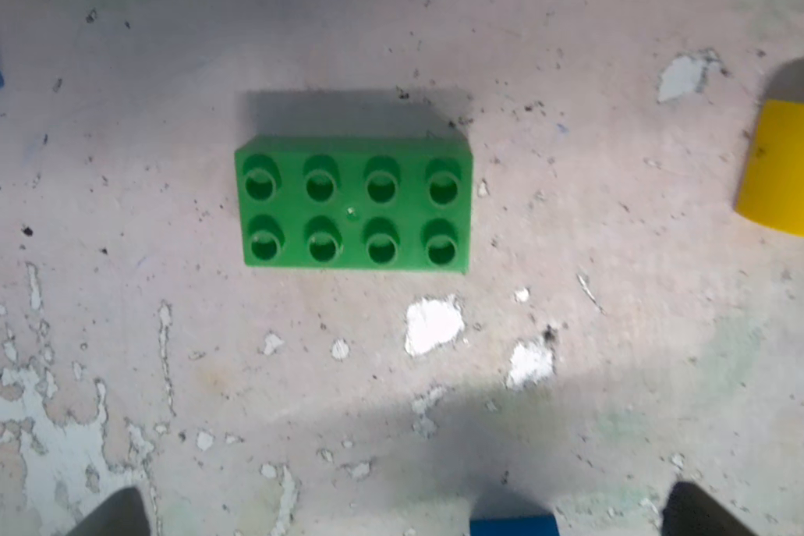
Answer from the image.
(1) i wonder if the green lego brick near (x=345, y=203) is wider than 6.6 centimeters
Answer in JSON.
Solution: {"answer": false}
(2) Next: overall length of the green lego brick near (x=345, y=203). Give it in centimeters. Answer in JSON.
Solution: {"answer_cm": 6.3}
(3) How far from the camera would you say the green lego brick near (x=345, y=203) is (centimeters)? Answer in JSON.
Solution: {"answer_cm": 14.3}
